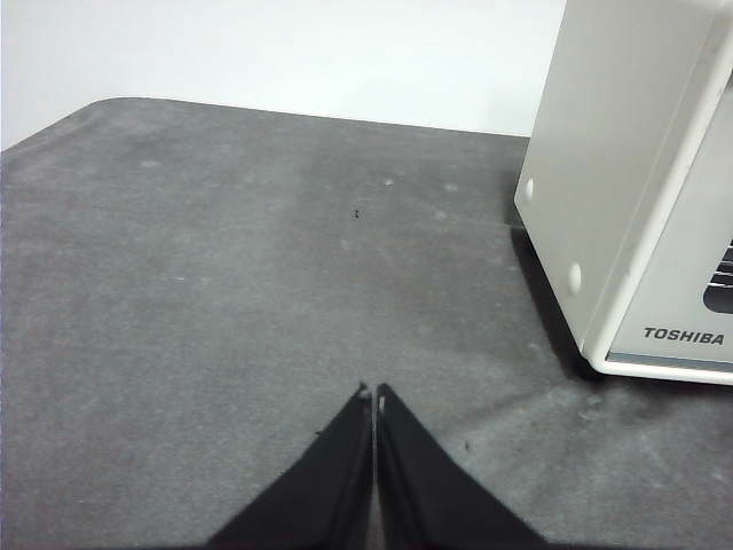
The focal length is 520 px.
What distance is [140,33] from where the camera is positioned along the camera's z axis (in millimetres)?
638

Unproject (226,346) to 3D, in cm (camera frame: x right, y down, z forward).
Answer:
(-8.7, 4.1, 30.4)

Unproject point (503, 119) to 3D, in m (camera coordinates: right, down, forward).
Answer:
(0.171, -0.208, 0.693)

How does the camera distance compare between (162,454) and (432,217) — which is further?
(432,217)

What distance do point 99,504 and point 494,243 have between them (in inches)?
13.16

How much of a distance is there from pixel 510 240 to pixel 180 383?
0.291 meters

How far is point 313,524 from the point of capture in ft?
0.227

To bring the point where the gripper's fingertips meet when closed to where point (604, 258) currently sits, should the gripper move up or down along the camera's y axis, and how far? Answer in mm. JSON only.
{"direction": "up", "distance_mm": 38}

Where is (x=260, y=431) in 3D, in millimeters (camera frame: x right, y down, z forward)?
(-56, 76, 255)

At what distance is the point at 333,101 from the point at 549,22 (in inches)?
10.97

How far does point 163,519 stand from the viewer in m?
0.214

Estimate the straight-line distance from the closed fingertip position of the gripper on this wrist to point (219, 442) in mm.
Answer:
153

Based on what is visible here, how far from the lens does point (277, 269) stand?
377 millimetres

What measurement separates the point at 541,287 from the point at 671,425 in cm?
13.4

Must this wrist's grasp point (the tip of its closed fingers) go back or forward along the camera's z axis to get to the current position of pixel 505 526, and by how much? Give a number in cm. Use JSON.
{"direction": "back", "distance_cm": 5.5}

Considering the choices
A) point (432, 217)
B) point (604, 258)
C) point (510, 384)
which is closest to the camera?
point (604, 258)

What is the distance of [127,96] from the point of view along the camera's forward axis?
0.681 metres

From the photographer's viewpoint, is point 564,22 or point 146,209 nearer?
point 564,22

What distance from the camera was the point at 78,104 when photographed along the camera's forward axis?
0.683 m

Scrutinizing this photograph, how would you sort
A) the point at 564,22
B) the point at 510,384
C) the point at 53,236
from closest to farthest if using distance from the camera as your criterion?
1. the point at 510,384
2. the point at 564,22
3. the point at 53,236

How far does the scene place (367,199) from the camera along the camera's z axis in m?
0.490

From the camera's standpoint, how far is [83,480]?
0.737 feet

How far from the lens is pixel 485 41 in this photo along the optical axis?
0.639 metres

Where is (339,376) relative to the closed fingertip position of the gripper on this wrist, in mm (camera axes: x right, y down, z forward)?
(-21, 27, 169)

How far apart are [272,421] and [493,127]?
0.557m

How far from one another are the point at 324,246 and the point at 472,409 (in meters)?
0.186

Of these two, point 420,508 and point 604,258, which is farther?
point 604,258
